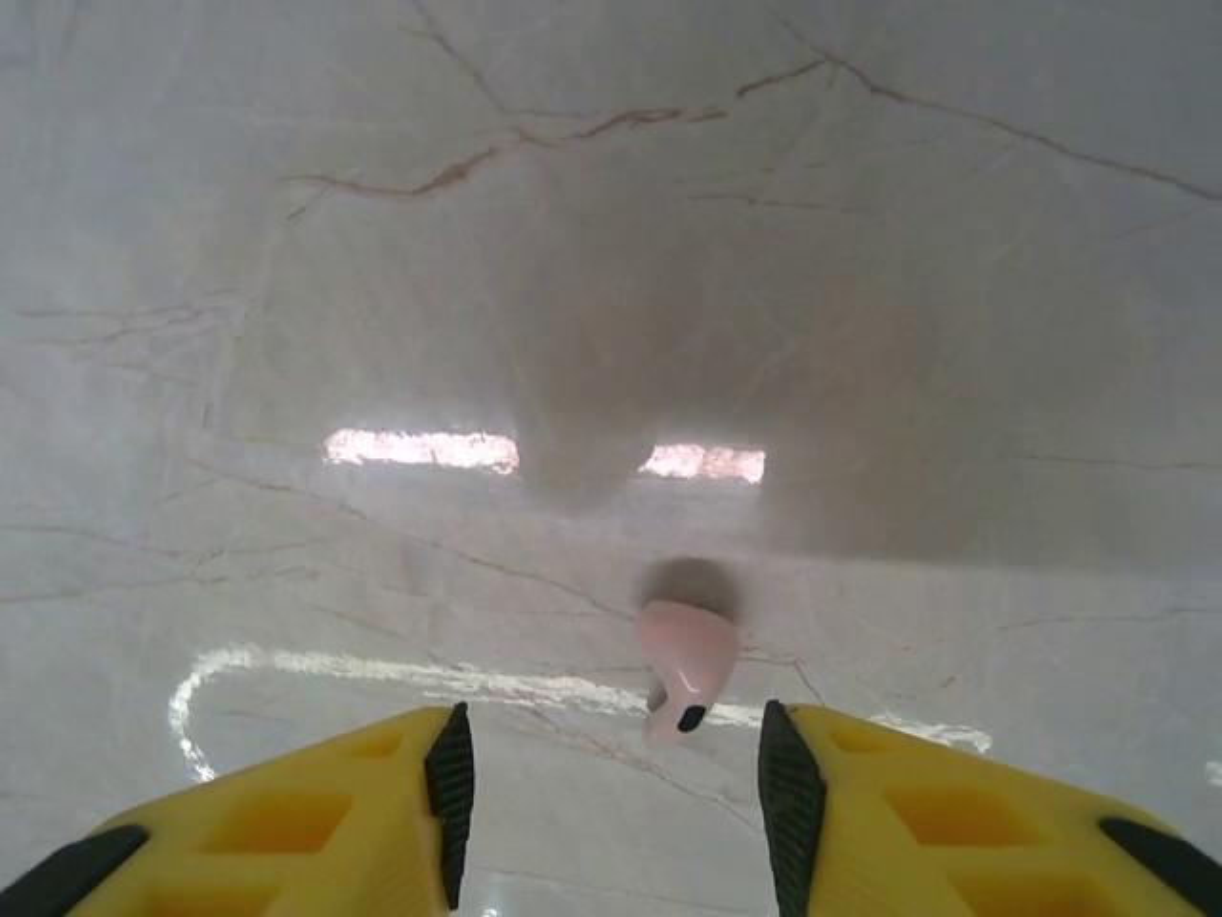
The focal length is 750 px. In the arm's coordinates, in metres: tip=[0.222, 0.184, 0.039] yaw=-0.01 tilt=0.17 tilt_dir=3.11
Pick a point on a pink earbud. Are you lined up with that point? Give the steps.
Pink earbud: pixel (690, 644)
Spot straight below the gripper: (640, 612)
Error right in the image ≈ 0.008 m
Error up in the image ≈ -0.002 m
Image right, in the arm's axes = (cos(yaw), sin(yaw)) = (cos(-0.01), sin(-0.01)) = (1.000, -0.010)
Image up, in the arm's axes = (-sin(yaw), cos(yaw)) = (0.010, 1.000)
Move = error right × image right + error up × image up = 0.008 × (1.000, -0.010) + (-0.002) × (0.010, 1.000) = (0.008, -0.002) m
New position = tip + move = (0.222, 0.184) + (0.008, -0.002) = (0.230, 0.182) m
Length of the move = √(0.008² + (-0.002)²) = 0.008 m
Lined up (within 0.02 m)? 0.008 < 0.02, so yes
